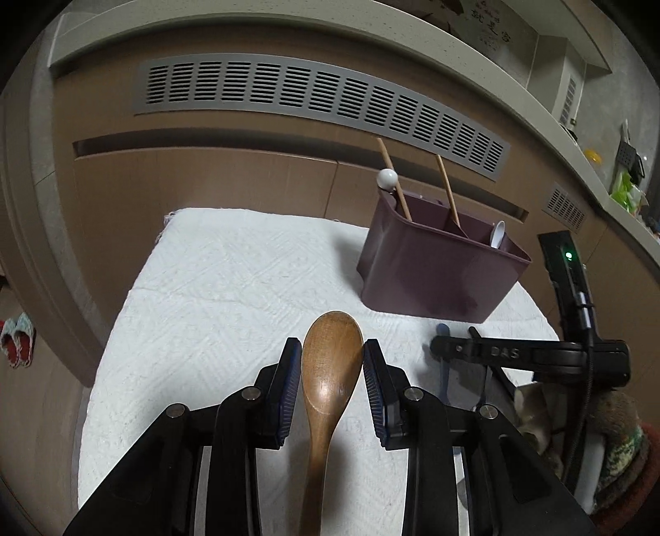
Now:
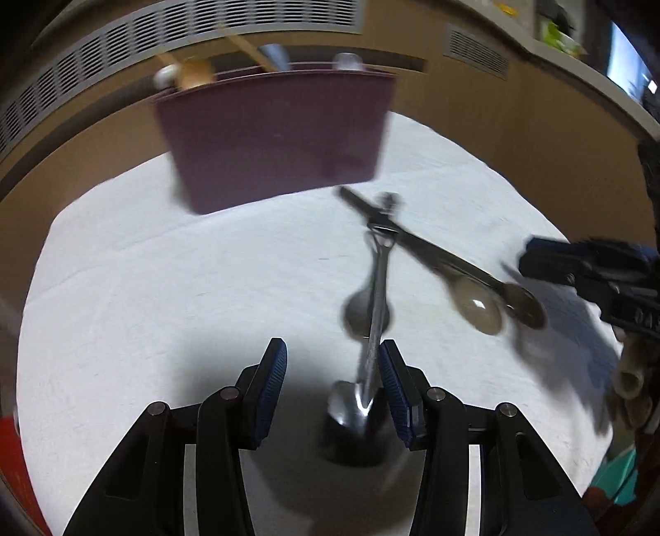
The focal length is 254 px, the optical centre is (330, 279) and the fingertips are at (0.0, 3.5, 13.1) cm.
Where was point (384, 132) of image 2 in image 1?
[505, 294]
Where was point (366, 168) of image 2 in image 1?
[482, 314]
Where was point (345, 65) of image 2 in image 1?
[498, 234]
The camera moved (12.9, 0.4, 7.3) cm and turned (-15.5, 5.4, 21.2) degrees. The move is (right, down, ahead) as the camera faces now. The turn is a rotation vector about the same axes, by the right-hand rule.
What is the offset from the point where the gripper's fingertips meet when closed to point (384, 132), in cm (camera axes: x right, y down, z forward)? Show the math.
In image 1: (505, 294)
Lens distortion: too large to triangulate
Depth by eye ≈ 19.1 cm
Right of the camera ≈ 4.7 cm
Down from the camera ≈ -12.8 cm
From the fingertips = (right, down, depth) − fingertips = (4.7, -12.8, 19.1) − (0.0, 3.5, 13.1) = (4.7, -16.3, 6.0) cm
Between the fingers? no
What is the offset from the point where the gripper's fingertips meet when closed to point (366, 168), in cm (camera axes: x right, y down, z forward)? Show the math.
In image 1: (482, 314)
Lens distortion: too large to triangulate
Depth by eye ≈ 21.5 cm
Right of the camera ≈ 3.2 cm
Down from the camera ≈ -10.2 cm
From the fingertips = (right, down, depth) − fingertips = (3.2, -10.2, 21.5) − (0.0, 3.5, 13.1) = (3.2, -13.7, 8.4) cm
Between the fingers? no
